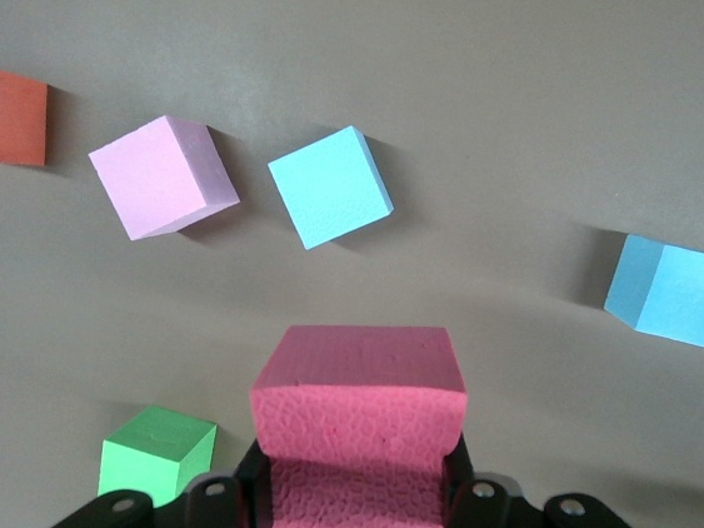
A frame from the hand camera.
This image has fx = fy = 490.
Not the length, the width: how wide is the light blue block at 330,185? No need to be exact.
0.06 metres
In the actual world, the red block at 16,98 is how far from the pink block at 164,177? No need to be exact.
0.14 metres
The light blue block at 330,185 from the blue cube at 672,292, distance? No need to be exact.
0.23 metres
